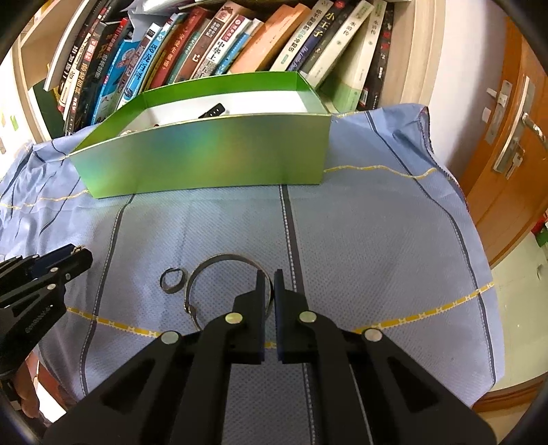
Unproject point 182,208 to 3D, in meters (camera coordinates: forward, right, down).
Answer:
(0.186, -0.083, -0.014)

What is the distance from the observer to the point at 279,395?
3.59 inches

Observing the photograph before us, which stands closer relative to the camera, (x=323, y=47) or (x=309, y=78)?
(x=323, y=47)

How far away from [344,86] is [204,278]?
37.3 centimetres

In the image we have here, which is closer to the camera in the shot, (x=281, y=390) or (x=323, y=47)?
(x=281, y=390)

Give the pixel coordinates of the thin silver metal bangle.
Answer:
[219,262]

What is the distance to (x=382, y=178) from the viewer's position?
0.207 metres

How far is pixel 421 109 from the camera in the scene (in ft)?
0.640

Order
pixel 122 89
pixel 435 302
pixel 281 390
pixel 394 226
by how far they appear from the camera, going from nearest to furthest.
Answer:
pixel 281 390
pixel 435 302
pixel 394 226
pixel 122 89

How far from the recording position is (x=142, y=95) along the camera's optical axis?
273 mm

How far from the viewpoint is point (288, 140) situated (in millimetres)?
162

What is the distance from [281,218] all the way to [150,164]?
0.133 meters

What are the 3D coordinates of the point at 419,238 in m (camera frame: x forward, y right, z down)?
(0.154, 0.132, 0.013)

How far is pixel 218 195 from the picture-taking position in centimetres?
19.5

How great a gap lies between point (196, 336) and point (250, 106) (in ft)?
1.126

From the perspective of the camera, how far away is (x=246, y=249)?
0.160 metres

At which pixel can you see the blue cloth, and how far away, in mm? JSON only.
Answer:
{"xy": [377, 240], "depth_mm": 158}

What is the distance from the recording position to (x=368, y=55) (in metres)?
0.231

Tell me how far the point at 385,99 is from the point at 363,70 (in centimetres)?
6.8
